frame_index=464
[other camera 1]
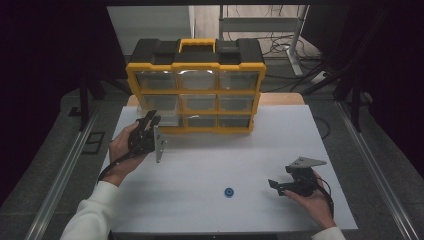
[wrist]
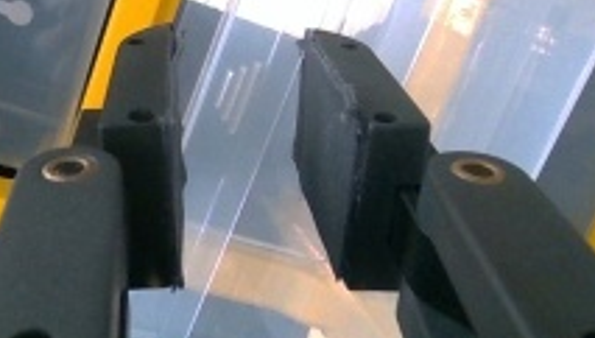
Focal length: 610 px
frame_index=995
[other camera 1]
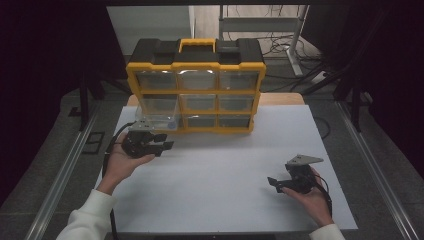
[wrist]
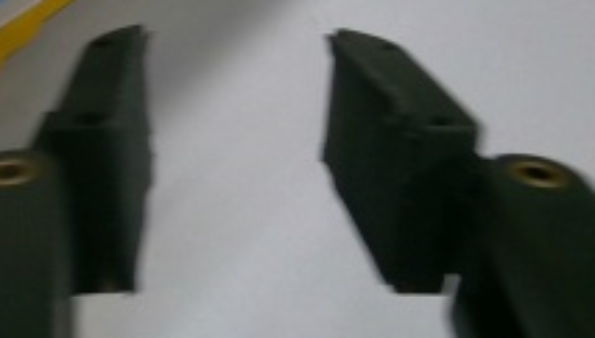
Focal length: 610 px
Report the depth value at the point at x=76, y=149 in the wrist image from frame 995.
It's roughly 8.1 cm from the lens.
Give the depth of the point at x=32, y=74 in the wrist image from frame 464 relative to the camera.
Close to 16.5 cm.
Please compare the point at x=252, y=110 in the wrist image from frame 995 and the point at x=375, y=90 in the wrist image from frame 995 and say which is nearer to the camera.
The point at x=375, y=90 in the wrist image from frame 995 is closer.
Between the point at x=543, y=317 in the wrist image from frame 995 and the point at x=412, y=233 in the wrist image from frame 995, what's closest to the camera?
That's the point at x=543, y=317 in the wrist image from frame 995.
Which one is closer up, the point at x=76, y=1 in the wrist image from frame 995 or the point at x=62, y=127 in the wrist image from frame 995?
The point at x=62, y=127 in the wrist image from frame 995 is the nearer one.
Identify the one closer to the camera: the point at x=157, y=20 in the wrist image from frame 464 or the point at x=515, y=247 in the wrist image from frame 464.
The point at x=515, y=247 in the wrist image from frame 464 is nearer the lens.
